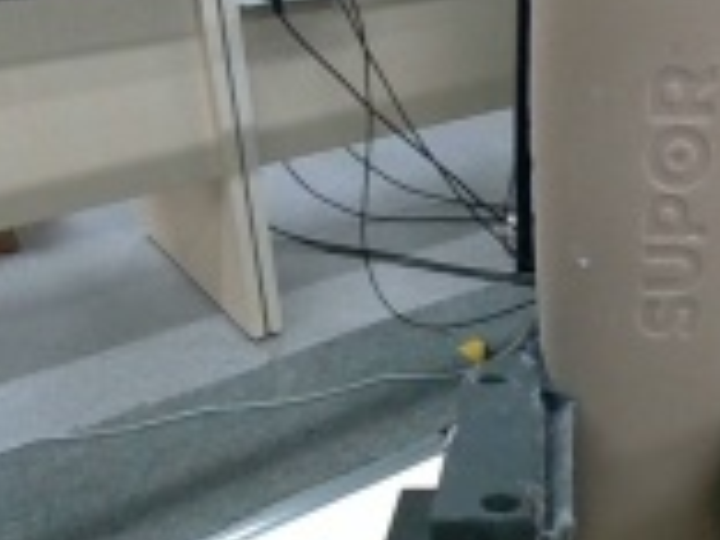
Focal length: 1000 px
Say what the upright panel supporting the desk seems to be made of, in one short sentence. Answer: It seems to be made of pale wood or wood-effect board.
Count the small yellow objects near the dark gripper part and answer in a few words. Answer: Just one.
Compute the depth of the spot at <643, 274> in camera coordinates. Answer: Seen from the camera, the spot at <643, 274> lies at a depth of 0.09 m.
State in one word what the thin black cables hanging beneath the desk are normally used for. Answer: Connecting
